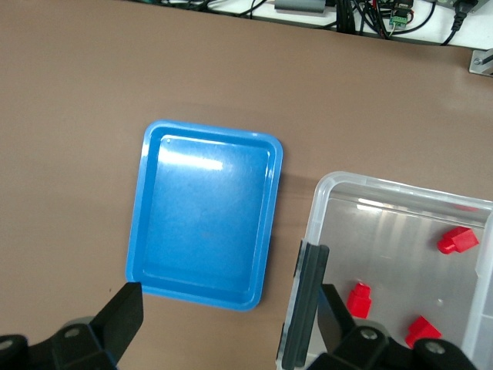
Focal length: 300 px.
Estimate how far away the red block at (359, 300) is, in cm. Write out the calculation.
True span: about 4.0 cm
Opposite edges: (348, 296), (370, 304)
Span in the image = sqrt((370 - 348)^2 + (304 - 296)^2) = 23 px
Distance from the camera = focal length * true span / span in the image = 300 * 4.0 / 23 = 52.2 cm
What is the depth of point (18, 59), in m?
0.601
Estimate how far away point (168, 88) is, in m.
0.583
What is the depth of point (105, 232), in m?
0.599
